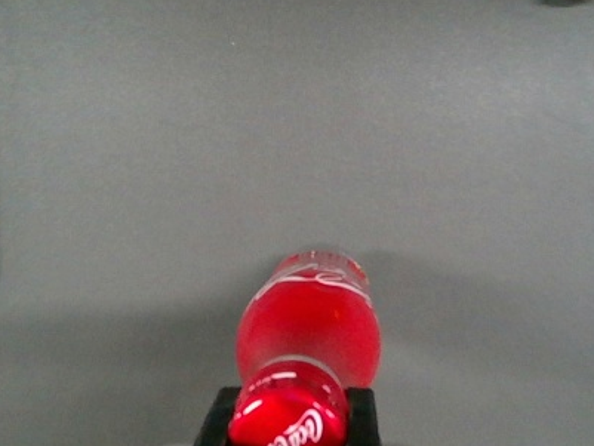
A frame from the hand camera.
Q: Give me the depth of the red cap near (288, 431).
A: 12.6 cm.
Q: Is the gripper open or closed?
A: Closed around a bottle
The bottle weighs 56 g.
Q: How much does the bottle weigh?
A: The bottle weighs 56 g.
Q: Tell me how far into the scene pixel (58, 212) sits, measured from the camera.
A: 36.7 cm.
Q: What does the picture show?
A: A red Coca-Cola bottle is held between dark gripper fingers at the bottom edge, against a plain grey surface.
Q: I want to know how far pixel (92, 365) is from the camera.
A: 37.2 cm.
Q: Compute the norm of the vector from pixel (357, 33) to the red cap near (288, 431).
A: 27.6 cm.
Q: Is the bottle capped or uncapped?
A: Capped
